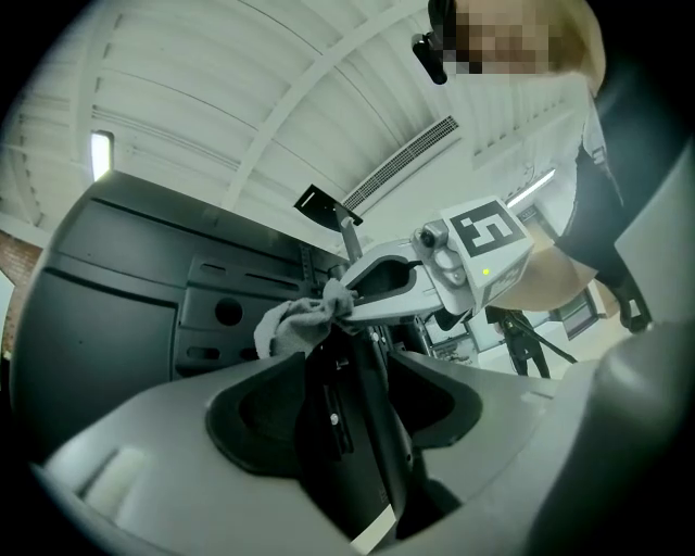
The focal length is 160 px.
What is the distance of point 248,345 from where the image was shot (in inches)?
5.92

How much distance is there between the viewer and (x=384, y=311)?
149 mm

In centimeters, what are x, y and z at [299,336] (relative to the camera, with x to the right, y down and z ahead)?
(-4.4, 5.8, 14.3)

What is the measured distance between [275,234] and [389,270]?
0.34m

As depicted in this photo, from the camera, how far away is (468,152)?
115.2cm

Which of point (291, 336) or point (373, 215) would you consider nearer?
point (291, 336)

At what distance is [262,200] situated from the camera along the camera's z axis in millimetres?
1530

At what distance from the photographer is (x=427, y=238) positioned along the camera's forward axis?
0.502 feet

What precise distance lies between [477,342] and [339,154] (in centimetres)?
399.6

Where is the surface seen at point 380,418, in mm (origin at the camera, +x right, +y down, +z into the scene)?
(45, 192, 173)

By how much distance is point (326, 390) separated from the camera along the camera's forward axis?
236 mm

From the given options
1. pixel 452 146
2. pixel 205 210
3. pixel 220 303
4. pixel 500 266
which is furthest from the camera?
pixel 452 146

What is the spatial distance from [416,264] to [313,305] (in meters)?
0.12

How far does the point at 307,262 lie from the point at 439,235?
294 millimetres

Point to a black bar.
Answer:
[341,434]

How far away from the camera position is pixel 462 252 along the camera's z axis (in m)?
0.12

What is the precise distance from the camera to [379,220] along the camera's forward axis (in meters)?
1.82

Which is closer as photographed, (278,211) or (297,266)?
(297,266)
